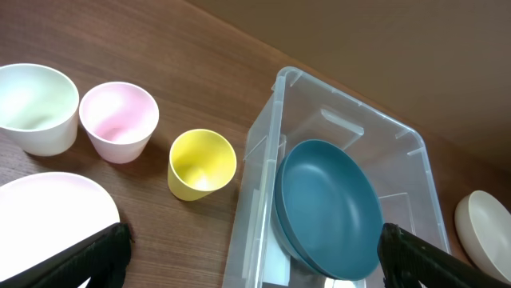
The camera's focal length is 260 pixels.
Q1. Sideways distance, fingertips to the pink cup @ column 120, row 114 in centimeters?
A1. 17.2 centimetres left

Q2. would 30 centimetres of forward travel leave the gripper short of the yellow cup @ column 203, row 155
Yes or no?
A2. No

Q3. Is the closest approach of the TCP's axis to the container @ column 309, row 111 within 4 centimetres? Yes or no?
A3. No

Q4. If I wanted my jaws lined up with the yellow cup @ column 203, row 155, how far would I slide sideways in centimeters?
A4. 7.1 centimetres left

Q5. Tell me the along-axis distance from the gripper's tips to the container @ column 309, row 111. Give it in centimeters.
A5. About 30.8 centimetres

